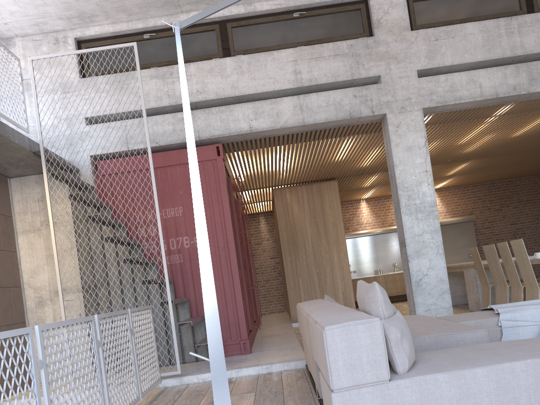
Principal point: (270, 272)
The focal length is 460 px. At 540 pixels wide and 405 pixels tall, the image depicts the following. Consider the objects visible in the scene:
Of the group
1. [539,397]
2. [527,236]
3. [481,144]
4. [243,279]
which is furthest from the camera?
[527,236]

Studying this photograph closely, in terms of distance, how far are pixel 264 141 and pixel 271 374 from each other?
3931 mm

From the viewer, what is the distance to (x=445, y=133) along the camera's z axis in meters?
8.24

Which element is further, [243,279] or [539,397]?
[243,279]

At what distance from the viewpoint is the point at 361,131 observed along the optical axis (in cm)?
733

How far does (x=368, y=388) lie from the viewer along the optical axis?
255cm

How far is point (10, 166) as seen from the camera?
6177 mm

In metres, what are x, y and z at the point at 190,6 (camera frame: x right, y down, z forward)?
(-1.13, -3.78, 6.58)

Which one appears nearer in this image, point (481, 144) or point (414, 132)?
point (414, 132)

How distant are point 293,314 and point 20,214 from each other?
19.4 ft

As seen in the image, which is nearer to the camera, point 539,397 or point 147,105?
point 539,397

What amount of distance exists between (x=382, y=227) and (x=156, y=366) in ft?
34.6

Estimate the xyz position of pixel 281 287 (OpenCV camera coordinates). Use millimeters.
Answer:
(372, 468, 14480)

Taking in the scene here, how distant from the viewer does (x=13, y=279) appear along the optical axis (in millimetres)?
6370

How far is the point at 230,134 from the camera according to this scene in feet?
21.9

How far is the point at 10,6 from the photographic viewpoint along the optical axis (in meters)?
6.05

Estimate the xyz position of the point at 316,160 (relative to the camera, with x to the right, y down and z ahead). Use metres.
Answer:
(0.87, -2.12, 8.75)

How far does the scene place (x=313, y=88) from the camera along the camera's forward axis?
679 centimetres

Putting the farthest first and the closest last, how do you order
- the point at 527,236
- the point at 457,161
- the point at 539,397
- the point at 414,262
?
the point at 527,236, the point at 457,161, the point at 414,262, the point at 539,397

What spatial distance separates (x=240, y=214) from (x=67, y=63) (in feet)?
13.8

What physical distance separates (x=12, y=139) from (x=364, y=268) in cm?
1062

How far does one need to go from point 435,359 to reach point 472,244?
488 inches

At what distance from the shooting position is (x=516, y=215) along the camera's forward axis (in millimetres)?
14489
